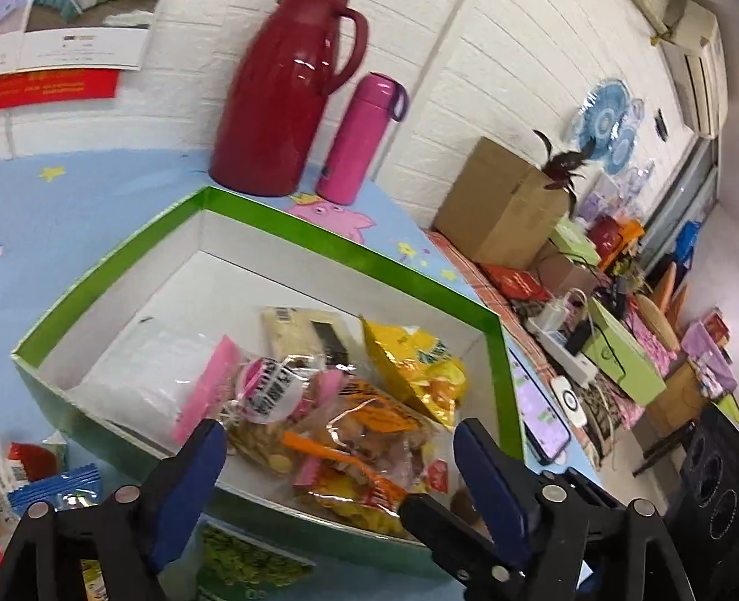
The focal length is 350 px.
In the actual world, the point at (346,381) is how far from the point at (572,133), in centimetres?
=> 98.6 cm
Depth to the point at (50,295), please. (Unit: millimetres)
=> 189 mm
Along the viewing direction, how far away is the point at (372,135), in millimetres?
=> 438 mm
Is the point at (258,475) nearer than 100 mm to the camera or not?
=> Nope
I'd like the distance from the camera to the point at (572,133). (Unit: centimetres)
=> 78.1 cm
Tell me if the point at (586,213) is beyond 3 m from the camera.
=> Nope
